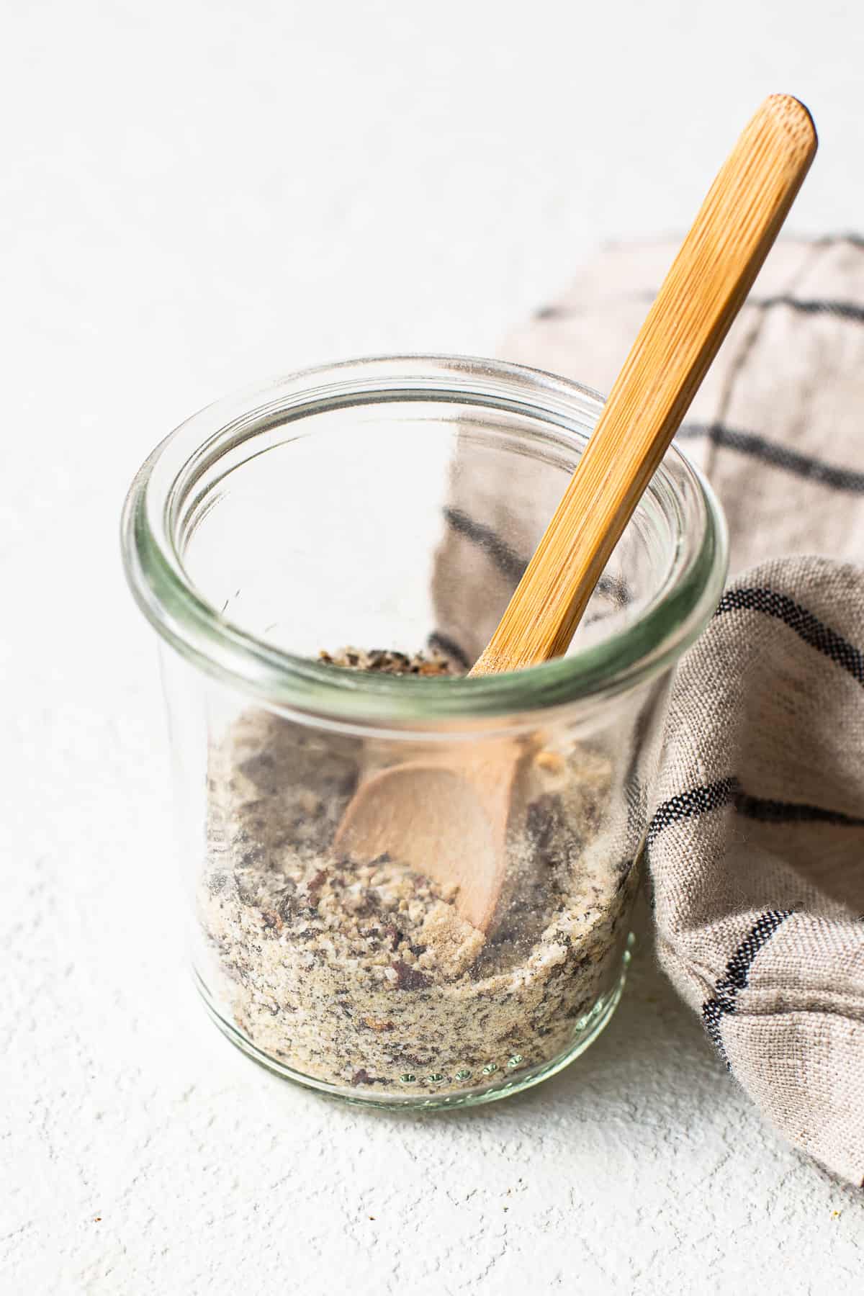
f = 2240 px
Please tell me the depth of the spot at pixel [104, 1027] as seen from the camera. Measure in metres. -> 0.299
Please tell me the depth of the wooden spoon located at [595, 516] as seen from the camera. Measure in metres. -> 0.264
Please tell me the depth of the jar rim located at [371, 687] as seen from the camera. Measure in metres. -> 0.241
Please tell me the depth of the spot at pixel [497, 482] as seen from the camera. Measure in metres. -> 0.305
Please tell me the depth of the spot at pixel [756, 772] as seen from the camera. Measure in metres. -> 0.306
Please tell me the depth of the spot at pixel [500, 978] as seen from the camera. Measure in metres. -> 0.270
